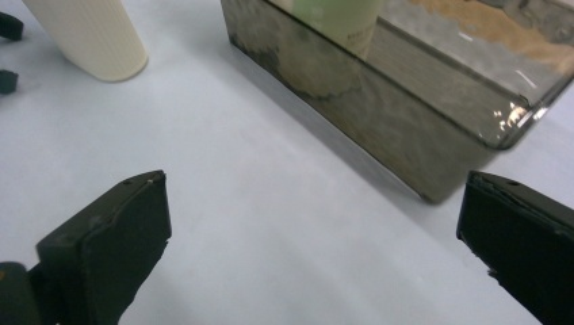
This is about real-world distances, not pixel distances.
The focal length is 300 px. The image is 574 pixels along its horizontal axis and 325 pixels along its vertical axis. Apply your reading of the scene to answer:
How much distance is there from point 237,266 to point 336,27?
0.174 metres

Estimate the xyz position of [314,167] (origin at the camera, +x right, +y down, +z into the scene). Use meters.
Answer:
(0.022, 0.004, 0.230)

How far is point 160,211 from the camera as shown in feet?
0.262

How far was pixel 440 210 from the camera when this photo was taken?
21.0 centimetres

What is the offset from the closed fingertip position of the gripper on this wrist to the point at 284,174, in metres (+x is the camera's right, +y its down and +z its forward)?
(-0.010, 0.003, 0.115)

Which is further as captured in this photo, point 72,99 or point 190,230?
point 72,99

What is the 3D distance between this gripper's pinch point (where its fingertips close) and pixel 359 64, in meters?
0.102

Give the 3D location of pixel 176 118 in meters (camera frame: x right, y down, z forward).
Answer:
(-0.096, -0.038, 0.258)

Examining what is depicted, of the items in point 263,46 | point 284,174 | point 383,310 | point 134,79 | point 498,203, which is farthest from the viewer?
point 134,79

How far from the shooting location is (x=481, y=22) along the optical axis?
0.251 m

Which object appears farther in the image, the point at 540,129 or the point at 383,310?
the point at 540,129

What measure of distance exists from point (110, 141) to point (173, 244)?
0.371 feet

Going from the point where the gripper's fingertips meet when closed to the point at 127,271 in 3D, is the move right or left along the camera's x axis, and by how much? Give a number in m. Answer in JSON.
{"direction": "left", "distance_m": 0.045}

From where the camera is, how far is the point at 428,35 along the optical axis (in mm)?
295

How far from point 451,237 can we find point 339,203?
0.259 ft

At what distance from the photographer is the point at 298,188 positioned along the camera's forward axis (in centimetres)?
22.1

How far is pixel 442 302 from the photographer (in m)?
0.180

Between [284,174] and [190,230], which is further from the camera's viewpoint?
[284,174]

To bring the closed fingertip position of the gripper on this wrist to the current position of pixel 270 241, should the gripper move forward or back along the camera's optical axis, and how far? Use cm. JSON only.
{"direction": "forward", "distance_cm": 8.8}

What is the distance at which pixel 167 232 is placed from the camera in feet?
0.273

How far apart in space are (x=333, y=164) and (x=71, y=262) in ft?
0.636

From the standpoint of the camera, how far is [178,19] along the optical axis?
0.331 m

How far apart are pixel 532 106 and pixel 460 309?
0.192 m

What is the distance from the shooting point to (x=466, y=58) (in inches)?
11.00

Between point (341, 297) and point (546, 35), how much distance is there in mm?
248

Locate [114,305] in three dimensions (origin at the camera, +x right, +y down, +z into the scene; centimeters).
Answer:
(-3.7, 3.0, 6.2)

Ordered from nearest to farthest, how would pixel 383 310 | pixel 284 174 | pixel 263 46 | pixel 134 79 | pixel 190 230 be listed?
pixel 383 310 < pixel 190 230 < pixel 284 174 < pixel 263 46 < pixel 134 79
